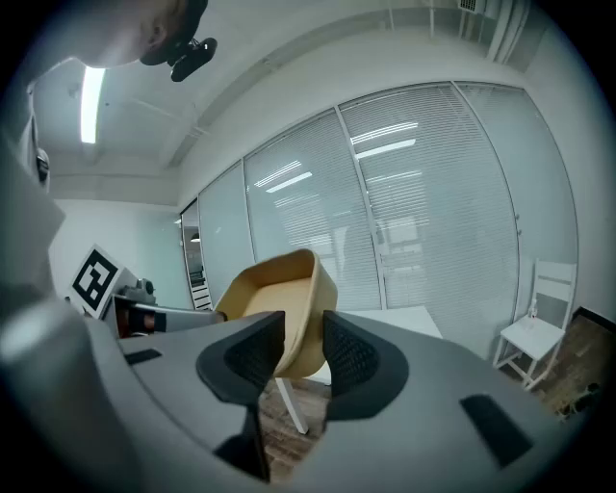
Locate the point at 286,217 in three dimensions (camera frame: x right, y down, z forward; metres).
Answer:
(-0.191, -0.230, 1.218)

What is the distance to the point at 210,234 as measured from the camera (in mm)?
1736

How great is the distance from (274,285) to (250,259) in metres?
1.352

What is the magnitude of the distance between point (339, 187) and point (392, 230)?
482mm

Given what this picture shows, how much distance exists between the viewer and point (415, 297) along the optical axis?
32.30 inches

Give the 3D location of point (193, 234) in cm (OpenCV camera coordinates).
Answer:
(-203.8, -17.0, 218.8)

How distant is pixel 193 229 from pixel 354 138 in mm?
2734

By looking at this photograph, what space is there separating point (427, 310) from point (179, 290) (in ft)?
11.793

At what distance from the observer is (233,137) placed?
1463mm

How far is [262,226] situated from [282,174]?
51.4 cm

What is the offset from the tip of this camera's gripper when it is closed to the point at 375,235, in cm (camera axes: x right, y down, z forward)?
(44.5, -10.9, 79.3)

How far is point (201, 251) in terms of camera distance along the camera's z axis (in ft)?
6.131

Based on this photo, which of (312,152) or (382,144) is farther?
(312,152)

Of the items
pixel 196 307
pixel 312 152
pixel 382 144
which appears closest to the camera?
pixel 382 144

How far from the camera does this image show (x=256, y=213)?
136.0 centimetres

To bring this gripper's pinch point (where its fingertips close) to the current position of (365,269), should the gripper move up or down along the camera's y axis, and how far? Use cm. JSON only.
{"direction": "down", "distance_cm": 12.2}

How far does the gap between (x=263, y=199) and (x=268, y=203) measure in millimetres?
76

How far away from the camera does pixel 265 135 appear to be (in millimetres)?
1250

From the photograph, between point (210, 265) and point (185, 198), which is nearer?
point (210, 265)

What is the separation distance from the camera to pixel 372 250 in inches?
36.95

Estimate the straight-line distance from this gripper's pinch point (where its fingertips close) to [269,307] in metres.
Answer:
0.066

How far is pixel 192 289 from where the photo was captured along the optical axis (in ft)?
7.536

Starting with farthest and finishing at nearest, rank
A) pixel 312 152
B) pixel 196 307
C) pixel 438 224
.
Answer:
pixel 196 307 → pixel 312 152 → pixel 438 224

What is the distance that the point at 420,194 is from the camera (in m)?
0.779

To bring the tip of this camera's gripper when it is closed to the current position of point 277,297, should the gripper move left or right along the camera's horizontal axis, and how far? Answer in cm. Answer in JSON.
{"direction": "left", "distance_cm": 2.9}

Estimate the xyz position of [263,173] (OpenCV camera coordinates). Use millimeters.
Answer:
(-446, -689, 1310)

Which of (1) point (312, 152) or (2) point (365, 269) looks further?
(1) point (312, 152)
